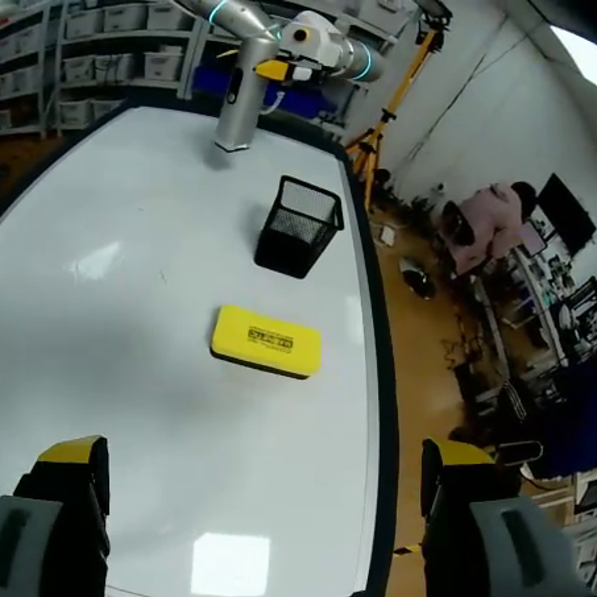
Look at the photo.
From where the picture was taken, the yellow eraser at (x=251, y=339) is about 11 in away.
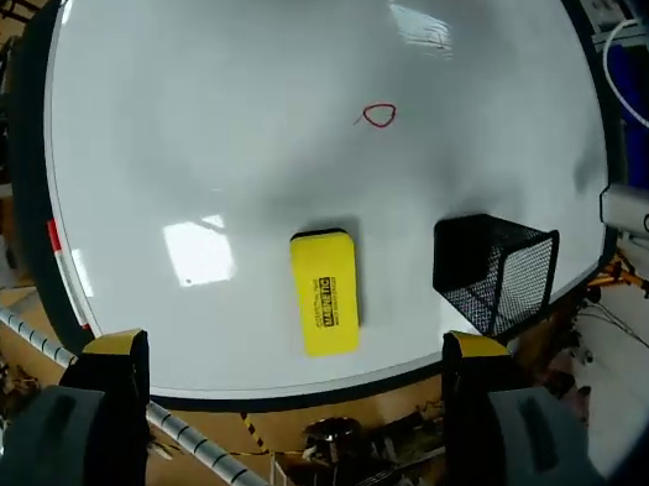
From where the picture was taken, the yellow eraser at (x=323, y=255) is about 8 in away.
